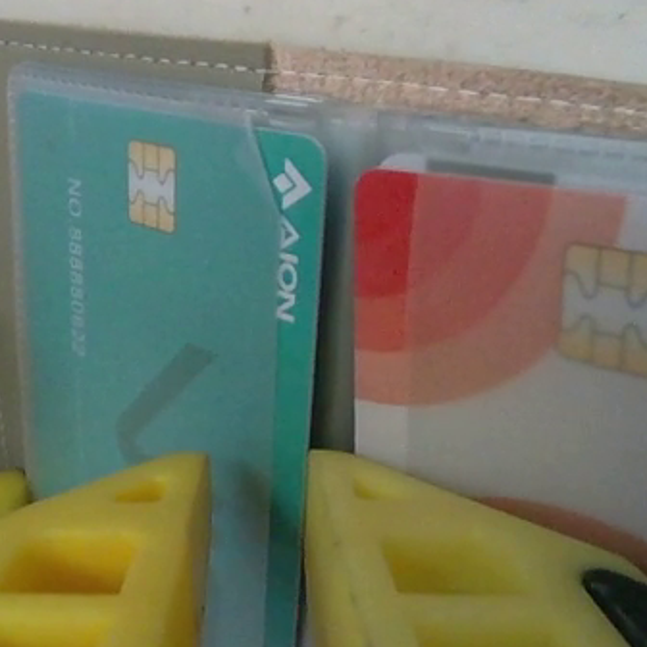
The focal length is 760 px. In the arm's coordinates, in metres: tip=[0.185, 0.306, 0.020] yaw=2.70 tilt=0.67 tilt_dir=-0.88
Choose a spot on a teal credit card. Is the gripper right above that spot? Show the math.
Teal credit card: pixel (170, 214)
Spot straight below the gripper: (281, 474)
Gap right in the image: about -0.020 m
Gap up in the image: about 0.031 m
Image right, in the arm's axes = (cos(yaw), sin(yaw)) = (cos(2.70), sin(2.70)) = (-0.904, 0.427)
Image up, in the arm's axes = (-sin(yaw), cos(yaw)) = (-0.427, -0.904)
Move = gap right * image right + gap up * image up = -0.020 * (-0.904, 0.427) + 0.031 * (-0.427, -0.904) = (0.005, -0.037) m
Target = tip + move = (0.185, 0.306) + (0.005, -0.037) = (0.190, 0.269) m
Length of the move = sqrt(0.005^2 + (-0.037)^2) = 0.037 m
Lined up (within 0.02 m)? 0.037 >= 0.02, so no
